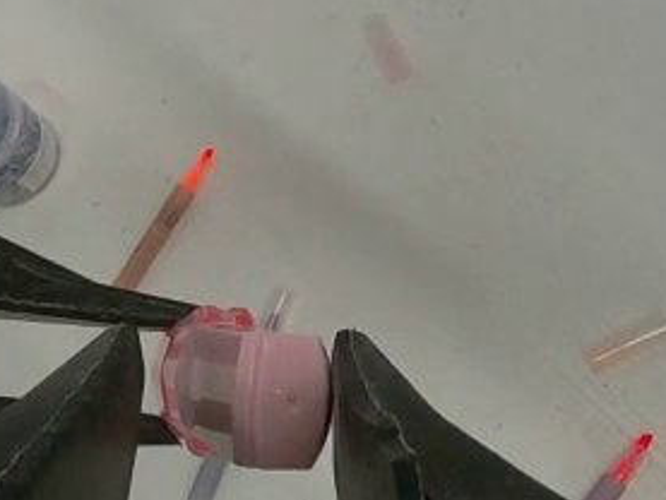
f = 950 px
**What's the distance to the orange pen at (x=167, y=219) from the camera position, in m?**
0.504 m or so.

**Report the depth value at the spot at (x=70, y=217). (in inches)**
That's 20.5 in.

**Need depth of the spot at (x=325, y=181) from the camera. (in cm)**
It's roughly 49.7 cm from the lens.

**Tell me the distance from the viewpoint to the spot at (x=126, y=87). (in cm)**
Approximately 53.7 cm.

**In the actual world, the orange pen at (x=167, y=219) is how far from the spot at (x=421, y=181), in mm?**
Just about 137 mm.

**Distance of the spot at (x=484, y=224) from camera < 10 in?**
nope

